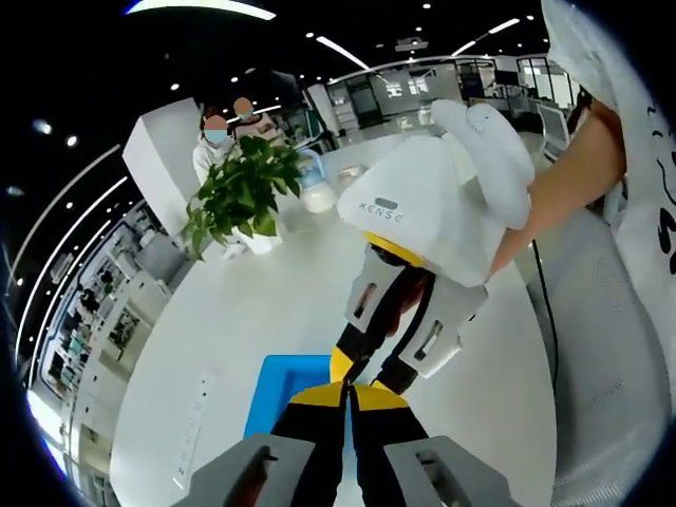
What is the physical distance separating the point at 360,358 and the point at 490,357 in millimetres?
199

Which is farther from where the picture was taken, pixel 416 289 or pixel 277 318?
pixel 277 318

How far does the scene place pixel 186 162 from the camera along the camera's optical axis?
1992mm

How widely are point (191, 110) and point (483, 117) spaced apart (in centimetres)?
361.3

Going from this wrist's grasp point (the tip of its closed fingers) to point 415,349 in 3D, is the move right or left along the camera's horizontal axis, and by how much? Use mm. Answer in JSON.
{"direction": "right", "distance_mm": 39}

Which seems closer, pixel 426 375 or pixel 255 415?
pixel 426 375

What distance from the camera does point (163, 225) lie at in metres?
2.362

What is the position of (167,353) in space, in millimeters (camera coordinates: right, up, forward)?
(-559, -253, 480)

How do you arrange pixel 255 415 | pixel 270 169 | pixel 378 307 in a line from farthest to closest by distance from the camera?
1. pixel 270 169
2. pixel 255 415
3. pixel 378 307

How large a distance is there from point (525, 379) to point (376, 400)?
0.243 meters

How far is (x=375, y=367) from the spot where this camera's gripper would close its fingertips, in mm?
191

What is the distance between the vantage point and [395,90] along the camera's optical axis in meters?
3.863

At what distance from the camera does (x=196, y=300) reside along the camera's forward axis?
61.8cm

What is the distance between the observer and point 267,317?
0.438 meters

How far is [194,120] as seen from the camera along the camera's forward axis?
196.5 cm

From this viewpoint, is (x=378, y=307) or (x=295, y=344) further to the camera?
(x=295, y=344)

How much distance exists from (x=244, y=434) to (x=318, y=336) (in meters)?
0.204

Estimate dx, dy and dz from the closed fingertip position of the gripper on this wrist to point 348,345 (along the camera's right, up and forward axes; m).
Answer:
(-0.004, 0.003, 0.042)

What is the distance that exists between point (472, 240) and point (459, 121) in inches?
2.02

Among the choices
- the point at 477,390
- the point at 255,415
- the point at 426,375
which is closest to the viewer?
the point at 426,375

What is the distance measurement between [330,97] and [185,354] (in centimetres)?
571.5

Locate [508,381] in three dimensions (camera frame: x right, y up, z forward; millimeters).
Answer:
(198, -138, 198)

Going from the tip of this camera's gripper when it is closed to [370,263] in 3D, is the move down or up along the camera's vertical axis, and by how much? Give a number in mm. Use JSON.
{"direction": "up", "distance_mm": 64}

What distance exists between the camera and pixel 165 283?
1.544m

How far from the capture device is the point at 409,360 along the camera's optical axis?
0.433ft

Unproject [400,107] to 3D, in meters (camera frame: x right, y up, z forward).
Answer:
(1.241, 3.919, 4.160)

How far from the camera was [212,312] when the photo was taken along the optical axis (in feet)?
1.750
